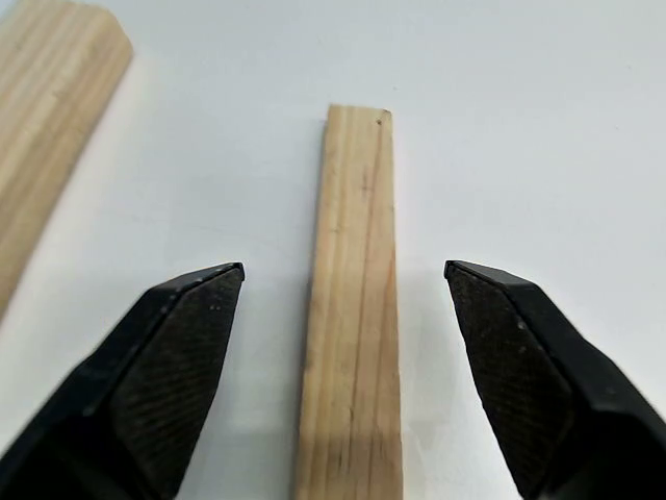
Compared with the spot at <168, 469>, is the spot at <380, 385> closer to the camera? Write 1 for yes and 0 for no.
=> 0
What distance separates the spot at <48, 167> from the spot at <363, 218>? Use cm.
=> 11.7cm
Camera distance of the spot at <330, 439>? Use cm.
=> 8.8cm
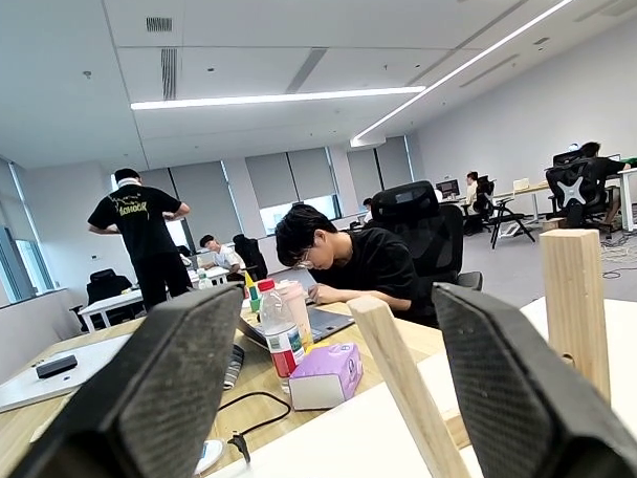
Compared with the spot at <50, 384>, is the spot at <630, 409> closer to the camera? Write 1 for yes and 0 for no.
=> 1
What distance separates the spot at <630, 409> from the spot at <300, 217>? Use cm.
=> 91.9cm
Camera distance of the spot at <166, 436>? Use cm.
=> 5.9cm
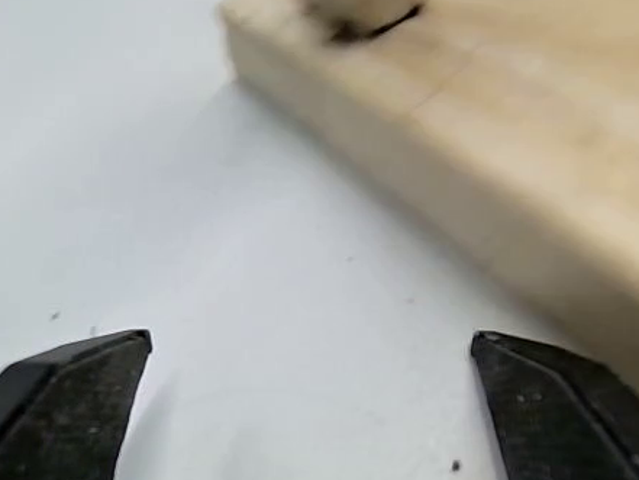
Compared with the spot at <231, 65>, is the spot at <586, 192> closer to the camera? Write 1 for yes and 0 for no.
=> 1
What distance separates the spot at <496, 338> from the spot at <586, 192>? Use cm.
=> 3.2cm
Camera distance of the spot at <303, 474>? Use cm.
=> 9.2cm
